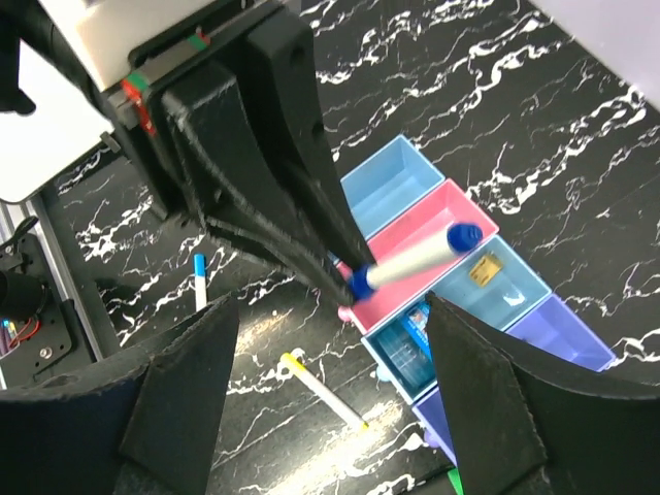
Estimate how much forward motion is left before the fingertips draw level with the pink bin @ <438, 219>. 0.254 metres
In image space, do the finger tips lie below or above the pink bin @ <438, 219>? below
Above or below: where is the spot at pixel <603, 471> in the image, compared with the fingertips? below
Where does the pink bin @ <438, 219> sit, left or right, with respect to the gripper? right
